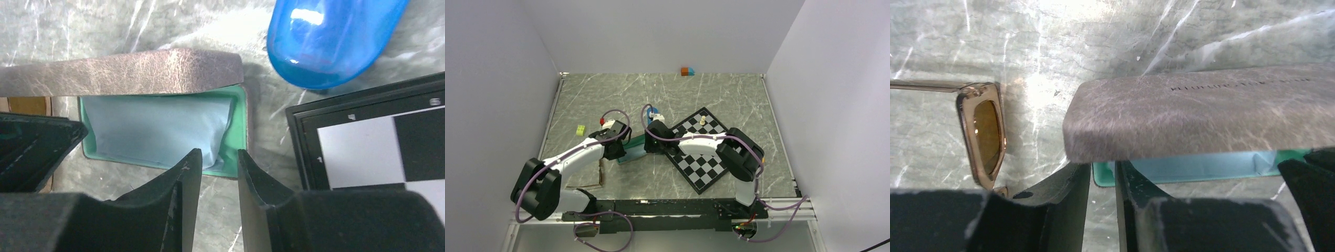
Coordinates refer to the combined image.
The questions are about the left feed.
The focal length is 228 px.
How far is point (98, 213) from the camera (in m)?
0.038
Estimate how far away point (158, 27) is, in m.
0.179
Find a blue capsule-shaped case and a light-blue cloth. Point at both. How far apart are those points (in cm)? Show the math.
Blue capsule-shaped case: at (330, 42), depth ~ 10.6 cm
Light-blue cloth: at (157, 128), depth ~ 18.0 cm
Gap in the image plane ~ 11.1 cm
Depth gap = 18.0 - 10.6 = 7.4 cm
Total distance = sqrt(gap in the image plane**2 + depth gap**2) = sqrt(11.1**2 + 7.4**2) = 13.3 cm
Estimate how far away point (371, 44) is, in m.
0.100
